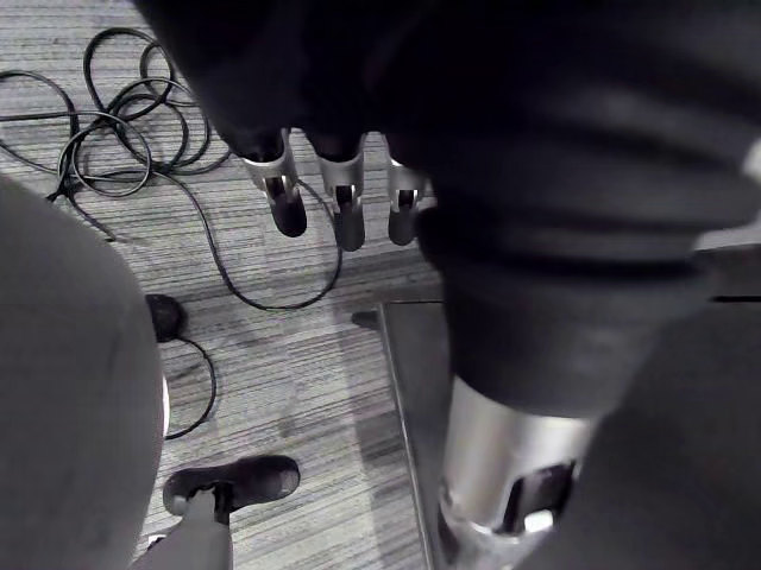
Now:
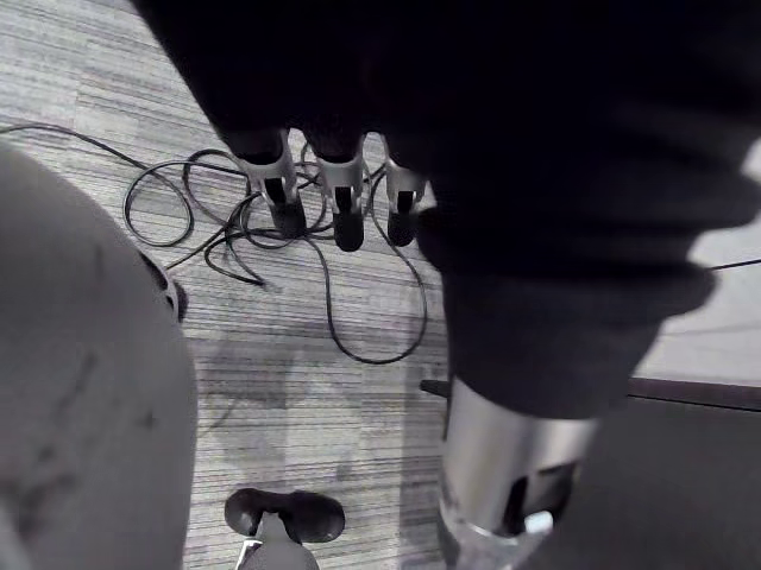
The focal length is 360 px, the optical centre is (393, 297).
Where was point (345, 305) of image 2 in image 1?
[235, 252]
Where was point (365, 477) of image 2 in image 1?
[313, 427]
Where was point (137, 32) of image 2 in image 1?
out of view
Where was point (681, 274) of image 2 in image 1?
on the gripper
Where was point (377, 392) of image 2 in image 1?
[303, 339]
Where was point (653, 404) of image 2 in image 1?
hidden
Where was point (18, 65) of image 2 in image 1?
out of view
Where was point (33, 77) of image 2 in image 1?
out of view
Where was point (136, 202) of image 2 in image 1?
out of view
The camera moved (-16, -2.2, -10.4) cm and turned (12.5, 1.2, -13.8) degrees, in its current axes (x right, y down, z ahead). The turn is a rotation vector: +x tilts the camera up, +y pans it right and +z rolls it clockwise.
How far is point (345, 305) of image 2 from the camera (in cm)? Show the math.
In image 1: (235, 252)
Lens distortion: small
Corrected for the turn = (235, 252) rotated by (-12.5, -1.2, 13.8) degrees = (234, 293)
Shift in x = 234 - 345 = -111 px
Pixels from centre = 234 - 393 = -159 px
Depth = (focal length × move right - pixels from centre × move ahead) / shift = (360 × (-16) - (-159) × (-10.4)) / (-111) = (-5760 - 1653.6) / (-111) = -7413.6 / (-111) = 66.8 cm
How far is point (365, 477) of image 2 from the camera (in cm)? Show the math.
In image 1: (313, 427)
Lens distortion: small
Corrected for the turn = (313, 427) rotated by (-12.5, -1.2, 13.8) degrees = (254, 498)
Shift in x = 254 - 365 = -111 px
Pixels from centre = 254 - 393 = -139 px
Depth = (focal length × move right - pixels from centre × move ahead) / shift = (360 × (-16) - (-139) × (-10.4)) / (-111) = (-5760 - 1445.6) / (-111) = -7205.6 / (-111) = 64.9 cm
